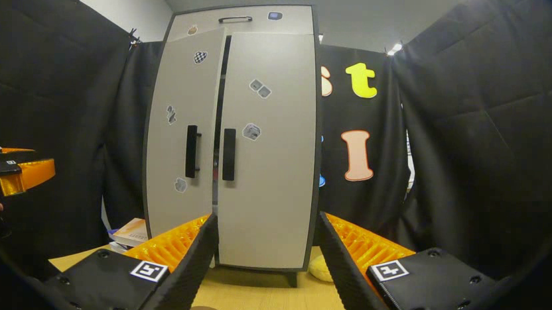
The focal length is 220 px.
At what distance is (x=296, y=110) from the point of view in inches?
21.12

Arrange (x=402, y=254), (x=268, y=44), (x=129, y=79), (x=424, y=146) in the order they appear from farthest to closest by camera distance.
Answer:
(x=129, y=79) > (x=424, y=146) > (x=268, y=44) > (x=402, y=254)

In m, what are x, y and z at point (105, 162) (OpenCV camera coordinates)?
(-1.066, 0.101, 1.024)

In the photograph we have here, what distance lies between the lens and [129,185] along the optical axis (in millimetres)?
1065

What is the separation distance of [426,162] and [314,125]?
2.478ft

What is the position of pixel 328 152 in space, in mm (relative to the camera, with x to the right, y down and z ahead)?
(276, -13, 1082)

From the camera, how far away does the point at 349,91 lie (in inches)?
44.82

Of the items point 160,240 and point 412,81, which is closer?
point 160,240

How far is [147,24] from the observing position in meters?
1.877

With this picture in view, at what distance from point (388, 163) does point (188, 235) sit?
46.15 inches

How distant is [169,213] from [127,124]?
0.896m

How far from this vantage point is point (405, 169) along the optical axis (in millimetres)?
1047

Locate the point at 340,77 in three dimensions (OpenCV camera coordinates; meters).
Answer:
(0.393, -0.519, 1.150)

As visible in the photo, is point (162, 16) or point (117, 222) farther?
point (162, 16)

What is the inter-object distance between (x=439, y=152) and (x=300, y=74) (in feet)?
2.609

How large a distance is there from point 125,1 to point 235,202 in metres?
2.785

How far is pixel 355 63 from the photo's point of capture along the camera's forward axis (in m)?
1.172

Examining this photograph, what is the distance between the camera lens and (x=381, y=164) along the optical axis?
1077mm

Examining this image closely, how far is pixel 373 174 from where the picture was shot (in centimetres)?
107.7

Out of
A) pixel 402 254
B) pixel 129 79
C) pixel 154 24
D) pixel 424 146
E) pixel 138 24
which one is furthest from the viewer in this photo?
pixel 154 24

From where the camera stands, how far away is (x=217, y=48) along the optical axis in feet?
1.811

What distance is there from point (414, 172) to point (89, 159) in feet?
6.315

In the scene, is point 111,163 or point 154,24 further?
point 154,24
